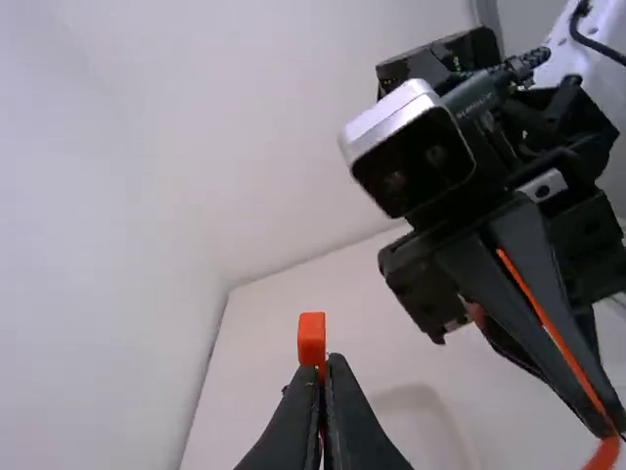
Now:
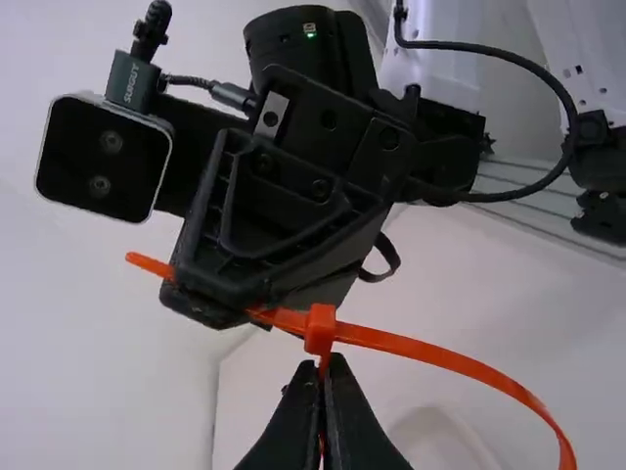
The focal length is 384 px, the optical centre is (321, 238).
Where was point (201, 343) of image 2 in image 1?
[219, 267]
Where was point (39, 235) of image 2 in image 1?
[111, 122]
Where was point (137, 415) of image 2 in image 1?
[157, 310]
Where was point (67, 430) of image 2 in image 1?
[104, 301]
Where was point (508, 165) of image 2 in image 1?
hidden
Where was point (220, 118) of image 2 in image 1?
moved
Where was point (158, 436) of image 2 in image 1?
[170, 334]
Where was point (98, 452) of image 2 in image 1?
[123, 329]
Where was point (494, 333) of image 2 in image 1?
hidden
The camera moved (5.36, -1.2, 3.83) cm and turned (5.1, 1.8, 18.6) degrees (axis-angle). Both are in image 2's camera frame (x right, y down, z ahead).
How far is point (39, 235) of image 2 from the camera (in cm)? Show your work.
In image 1: (111, 122)
Lens distortion: small
With the camera's turn undone = (111, 122) rotated by (-5.1, -1.8, -18.6) degrees = (78, 231)
Disparity in x = 78 - 39 = 39 px
Pixels from centre = 78 - 321 = -243 px
Depth = (focal length × move right - pixels from centre × move ahead) / disparity = (384 × 5.36 - (-243) × 3.83) / 39 = (2058.24 - (-930.69)) / 39 = 2988.93 / 39 = 76.6 cm
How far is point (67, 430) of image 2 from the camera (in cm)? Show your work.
In image 1: (104, 301)
Lens distortion: small
With the camera's turn undone = (104, 301) rotated by (-5.1, -1.8, -18.6) degrees = (121, 409)
Disparity in x = 121 - 67 = 54 px
Pixels from centre = 121 - 321 = -200 px
Depth = (focal length × move right - pixels from centre × move ahead) / disparity = (384 × 5.36 - (-200) × 3.83) / 54 = (2058.24 - (-766)) / 54 = 2824.24 / 54 = 52.3 cm
